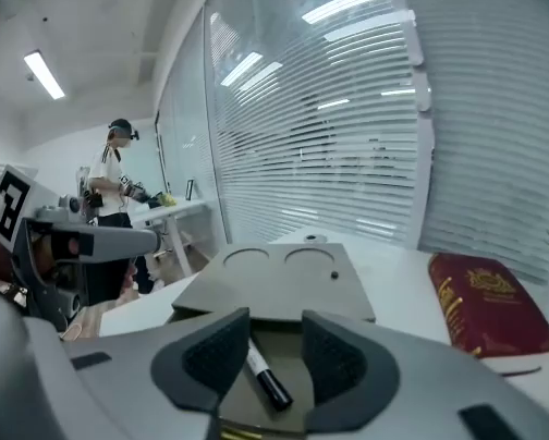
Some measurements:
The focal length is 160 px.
<question>Which is closer: pixel 362,180, pixel 271,102? Reply in plain English.</question>
<answer>Going with pixel 362,180.</answer>
<question>Which is closer: pixel 369,292, pixel 349,233? Reply in plain English.</question>
<answer>Going with pixel 369,292.</answer>
<question>Which is closer: pixel 170,261, pixel 206,114? Reply in plain English.</question>
<answer>Going with pixel 206,114.</answer>
<question>Estimate how far from the lens pixel 251,127 is. Reply in plain English.</question>
<answer>Estimated at 692 mm.</answer>
<question>How far apart are pixel 362,180 and pixel 170,261 in real space, point to point? Reply in plain English.</question>
<answer>I'd say 2087 mm.</answer>
